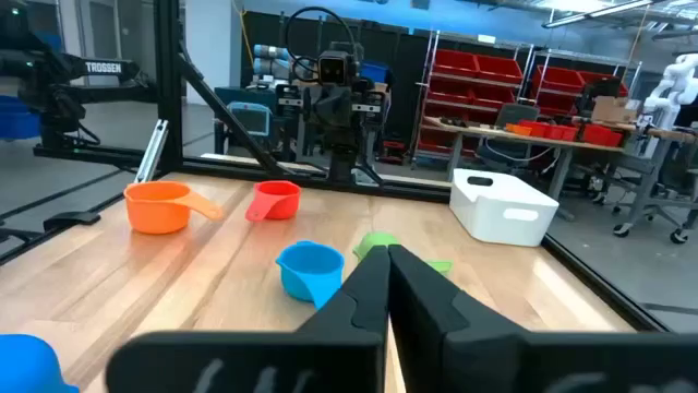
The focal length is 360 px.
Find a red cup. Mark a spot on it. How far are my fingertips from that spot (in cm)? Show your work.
Where the fingertips would meet: at (384, 259), depth ≈ 10.9 cm
Red cup: at (281, 200), depth ≈ 54.7 cm
Forward = object depth - fingertip depth = 54.7 - 10.9 = 43.8 cm
Right of the fingertips ≈ -11.6 cm
Down from the fingertips ≈ -1.6 cm
Total distance = sqrt(forward^2 + right^2 + down^2) = sqrt(43.8^2 + (-11.6)^2 + (-1.6)^2) = 45.3 cm
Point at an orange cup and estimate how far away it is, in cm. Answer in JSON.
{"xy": [160, 201], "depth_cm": 45.5}
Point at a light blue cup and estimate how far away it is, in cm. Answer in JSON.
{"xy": [311, 262], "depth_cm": 42.1}
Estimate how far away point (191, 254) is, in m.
0.438
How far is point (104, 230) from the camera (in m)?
0.465
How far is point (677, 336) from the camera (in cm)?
3.5
